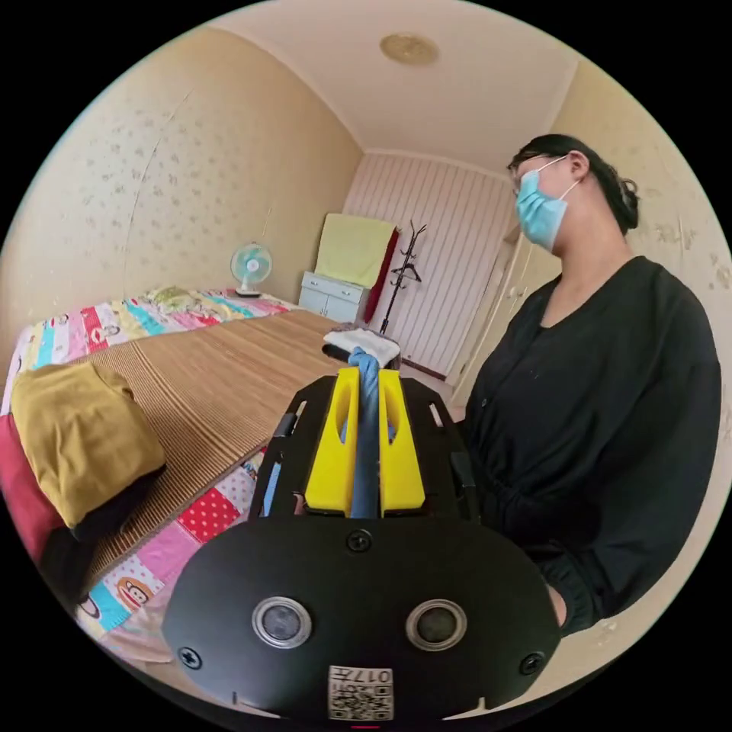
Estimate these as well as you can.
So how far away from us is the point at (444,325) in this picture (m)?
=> 2.84 m
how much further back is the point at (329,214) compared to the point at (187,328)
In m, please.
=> 1.59 m
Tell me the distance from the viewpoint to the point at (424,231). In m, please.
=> 2.53 m
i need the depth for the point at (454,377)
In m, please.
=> 2.90 m
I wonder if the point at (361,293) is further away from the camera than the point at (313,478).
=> yes
